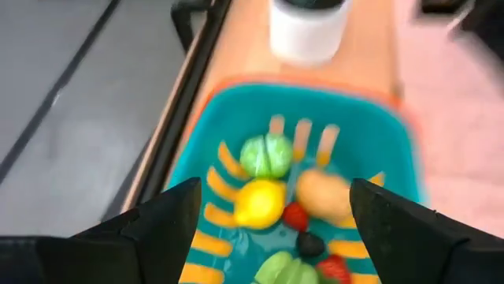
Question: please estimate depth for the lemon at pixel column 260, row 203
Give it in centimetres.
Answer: Close to 21.7 cm.

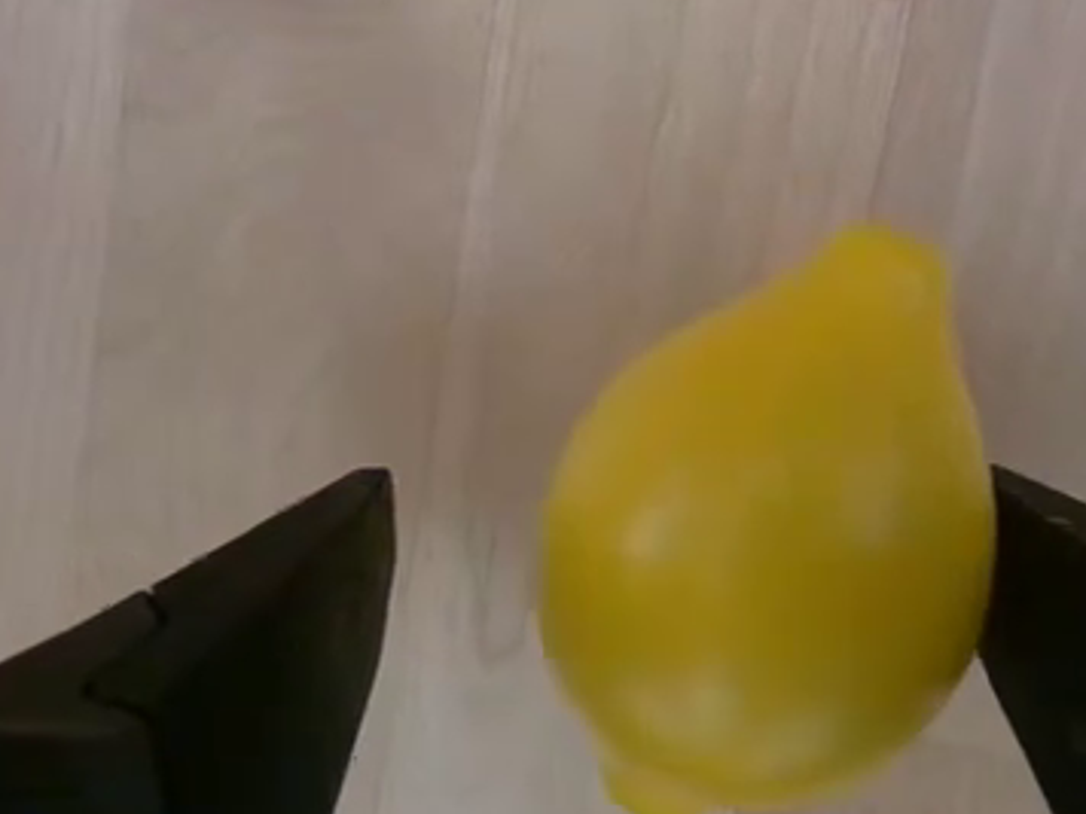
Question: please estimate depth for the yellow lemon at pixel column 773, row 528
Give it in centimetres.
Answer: Close to 9.0 cm.

